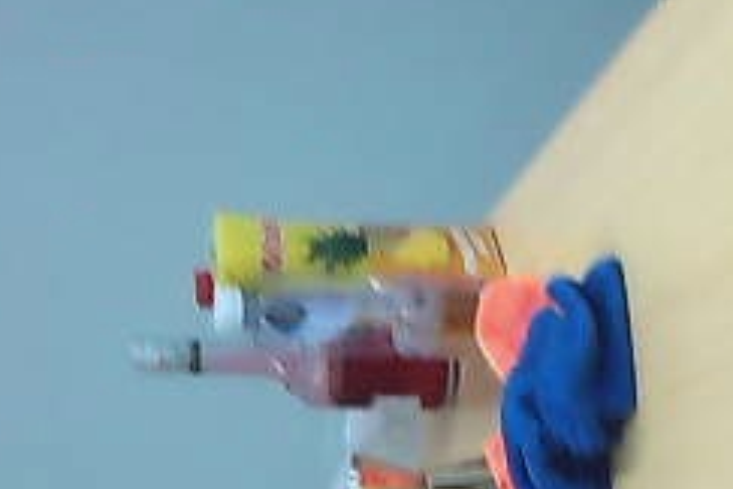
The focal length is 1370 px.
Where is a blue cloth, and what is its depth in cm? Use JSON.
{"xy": [574, 378], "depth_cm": 84.3}
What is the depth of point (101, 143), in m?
2.169
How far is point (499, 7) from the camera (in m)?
2.539
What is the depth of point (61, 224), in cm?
211.1
